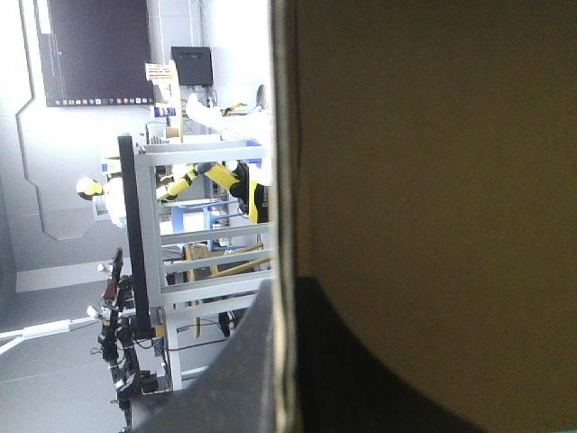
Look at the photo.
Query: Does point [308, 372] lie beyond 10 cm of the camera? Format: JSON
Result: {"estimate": false}
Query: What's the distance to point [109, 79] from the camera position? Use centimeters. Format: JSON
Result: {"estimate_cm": 491.9}
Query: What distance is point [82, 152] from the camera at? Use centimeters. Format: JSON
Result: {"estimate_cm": 482.9}
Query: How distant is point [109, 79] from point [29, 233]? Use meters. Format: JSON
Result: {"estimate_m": 1.837}
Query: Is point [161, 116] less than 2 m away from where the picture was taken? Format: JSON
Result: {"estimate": false}
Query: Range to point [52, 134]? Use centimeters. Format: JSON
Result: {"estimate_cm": 471.4}
